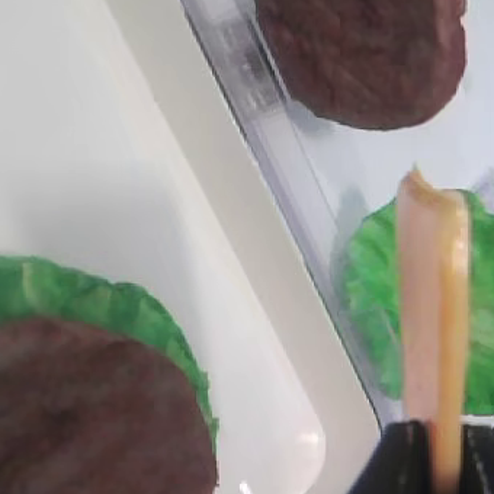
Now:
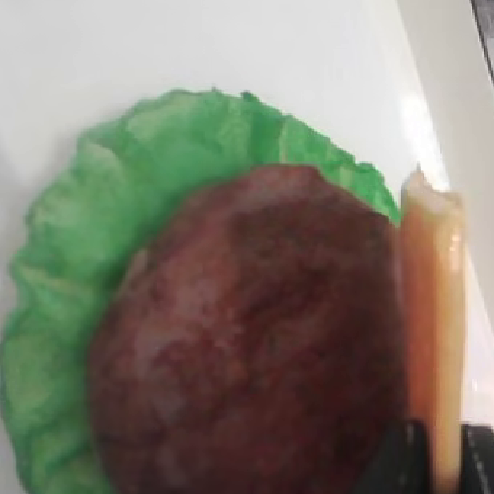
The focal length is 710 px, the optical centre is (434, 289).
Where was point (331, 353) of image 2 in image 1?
[91, 482]
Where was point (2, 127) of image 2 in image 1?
out of view
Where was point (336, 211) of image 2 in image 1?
[79, 351]
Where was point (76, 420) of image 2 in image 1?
out of view
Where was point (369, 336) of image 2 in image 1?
[132, 455]
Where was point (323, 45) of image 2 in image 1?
[77, 159]
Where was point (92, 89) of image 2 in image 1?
out of view
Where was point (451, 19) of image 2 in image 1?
[209, 114]
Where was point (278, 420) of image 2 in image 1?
out of view
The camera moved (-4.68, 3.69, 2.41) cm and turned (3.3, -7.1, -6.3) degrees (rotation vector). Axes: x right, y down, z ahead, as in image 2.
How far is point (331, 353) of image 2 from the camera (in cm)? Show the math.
In image 1: (91, 482)
Lens distortion: small
With the camera's turn undone = (91, 482) rotated by (-3.3, 7.1, 6.3) degrees = (169, 482)
Parallax in x = 169 - 331 = -162 px
Pixels from centre = 169 - 434 = -265 px
Depth = (focal length × move right - pixels from centre × move ahead) / parallax = (710 × (-4.68) - (-265) × 2.41) / (-162) = (-3322.8 - (-638.65)) / (-162) = -2684.15 / (-162) = 16.6 cm
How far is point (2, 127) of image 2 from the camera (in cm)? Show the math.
In image 1: out of view, so can't triangulate
Depth ≈ 16.0 cm
